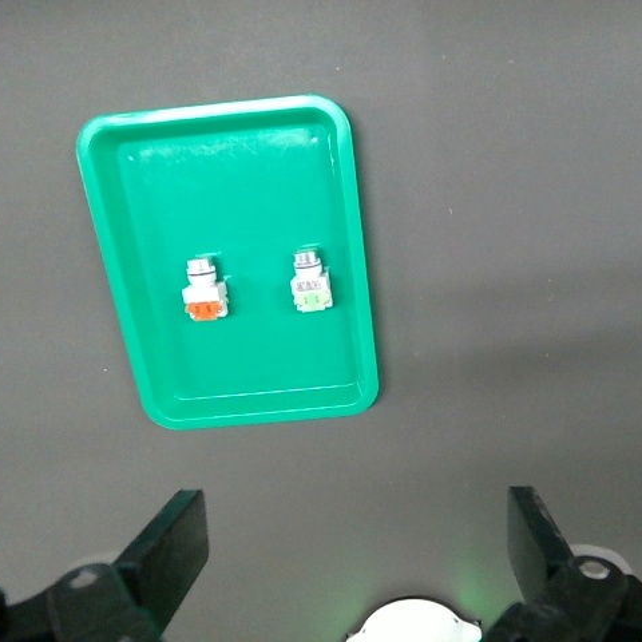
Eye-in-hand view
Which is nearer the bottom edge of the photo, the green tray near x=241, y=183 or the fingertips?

The fingertips

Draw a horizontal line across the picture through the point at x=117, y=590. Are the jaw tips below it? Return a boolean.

False

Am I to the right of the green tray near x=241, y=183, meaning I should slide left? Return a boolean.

True

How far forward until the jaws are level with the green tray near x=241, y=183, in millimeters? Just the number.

382

